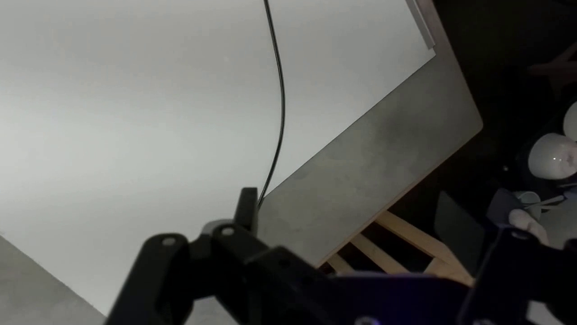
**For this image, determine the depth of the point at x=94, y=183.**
40.1 cm.

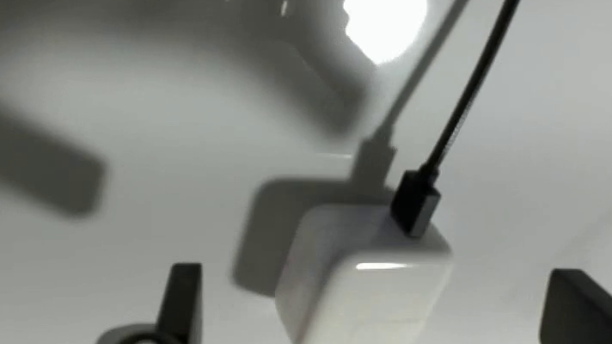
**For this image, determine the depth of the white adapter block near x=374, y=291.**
19.4 cm.

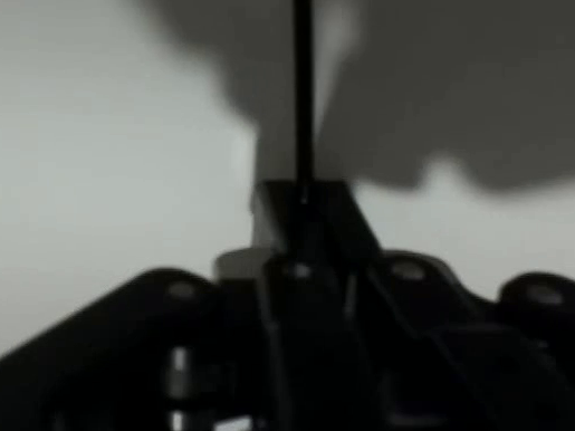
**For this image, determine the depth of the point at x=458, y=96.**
16.3 cm.

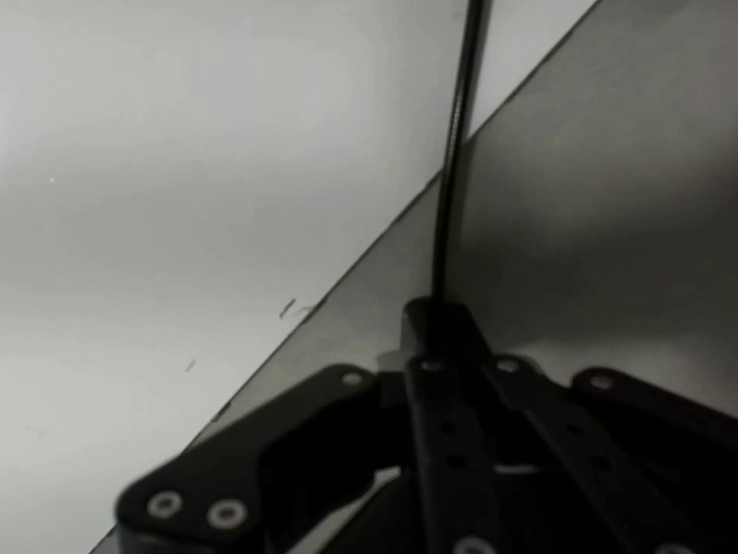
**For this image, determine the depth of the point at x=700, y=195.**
17.1 cm.

